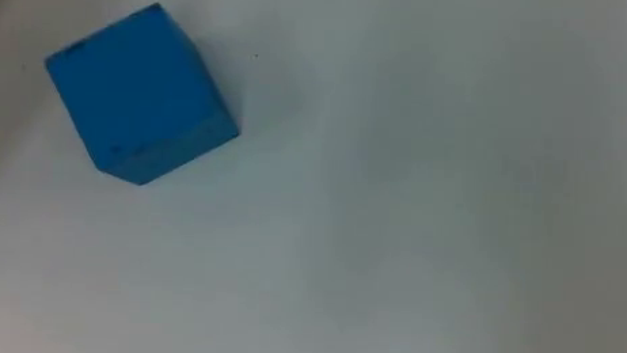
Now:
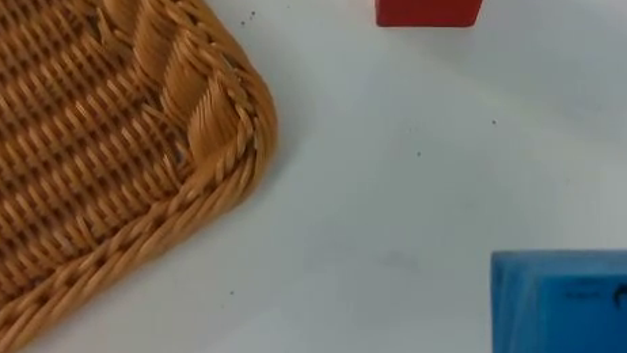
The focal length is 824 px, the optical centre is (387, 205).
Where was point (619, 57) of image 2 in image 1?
out of view
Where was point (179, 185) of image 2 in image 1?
out of view
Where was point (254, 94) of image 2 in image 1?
out of view
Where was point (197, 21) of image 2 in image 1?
out of view
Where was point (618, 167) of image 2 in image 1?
out of view
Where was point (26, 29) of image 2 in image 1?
out of view
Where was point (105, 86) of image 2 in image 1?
out of view
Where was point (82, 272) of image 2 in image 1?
out of view
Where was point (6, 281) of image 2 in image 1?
out of view
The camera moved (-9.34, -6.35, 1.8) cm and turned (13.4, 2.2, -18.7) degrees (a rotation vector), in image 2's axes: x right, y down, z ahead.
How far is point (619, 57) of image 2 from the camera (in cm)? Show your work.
Match in image 1: out of view, so can't triangulate
Depth ≈ 40.9 cm
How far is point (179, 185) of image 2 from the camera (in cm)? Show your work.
Match in image 1: out of view, so can't triangulate
Depth ≈ 35.6 cm
